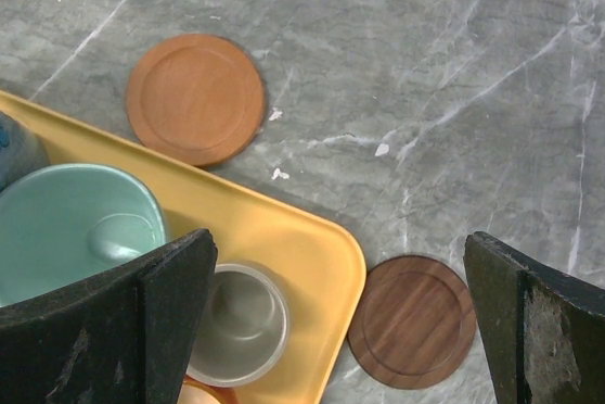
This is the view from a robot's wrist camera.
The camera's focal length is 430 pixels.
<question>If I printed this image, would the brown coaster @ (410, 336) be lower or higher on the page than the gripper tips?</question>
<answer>lower</answer>
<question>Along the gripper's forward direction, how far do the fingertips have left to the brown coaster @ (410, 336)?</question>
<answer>2.4 centimetres</answer>
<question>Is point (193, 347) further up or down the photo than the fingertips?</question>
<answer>down</answer>
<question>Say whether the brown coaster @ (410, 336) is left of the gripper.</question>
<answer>no</answer>
